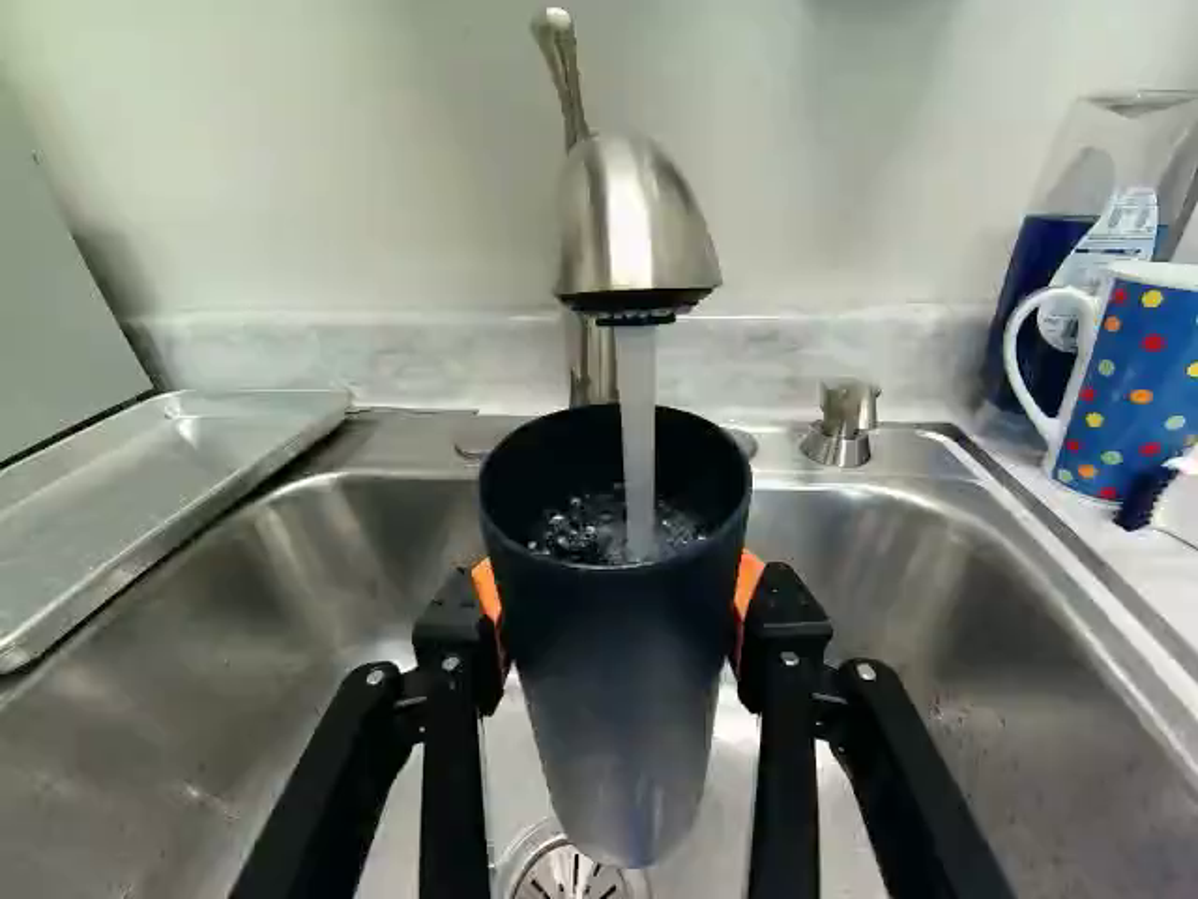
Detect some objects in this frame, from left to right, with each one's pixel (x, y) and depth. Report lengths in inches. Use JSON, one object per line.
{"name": "stainless steel sink", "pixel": [146, 755], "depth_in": 10.3}
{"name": "brushed metal faucet", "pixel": [637, 248], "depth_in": 4.6}
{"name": "brushed metal faucet", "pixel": [839, 439], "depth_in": 14.0}

